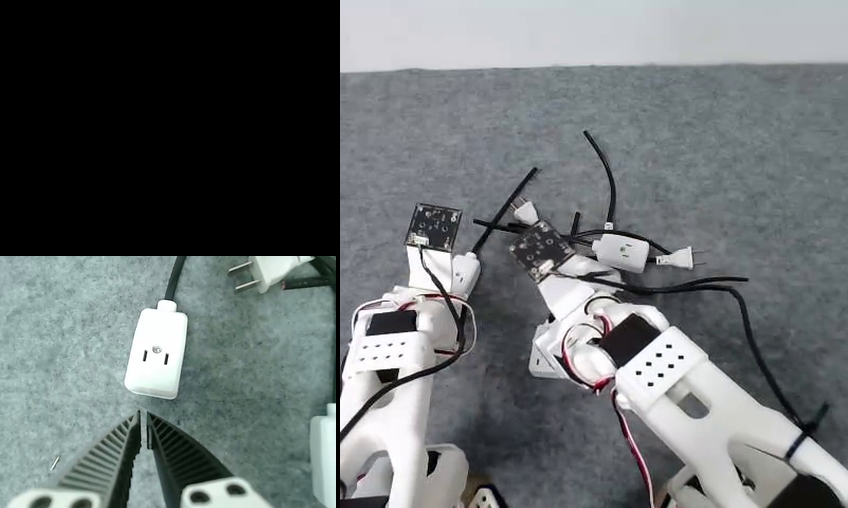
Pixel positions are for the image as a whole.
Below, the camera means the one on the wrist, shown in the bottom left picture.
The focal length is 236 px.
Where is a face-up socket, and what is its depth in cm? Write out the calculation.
Position in the image: (156, 356)
Opposite edges: (149, 395), (166, 300)
Span in the image = sqrt((166 - 149)^2 + (395 - 300)^2) = 97 px
True span: about 5.8 cm
Distance = focal length * true span / span in the image = 236 * 5.8 / 97 = 14.1 cm
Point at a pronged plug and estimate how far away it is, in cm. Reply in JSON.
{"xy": [262, 266], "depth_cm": 13.7}
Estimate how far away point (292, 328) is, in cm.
14.7
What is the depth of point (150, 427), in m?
0.12
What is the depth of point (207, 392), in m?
0.15
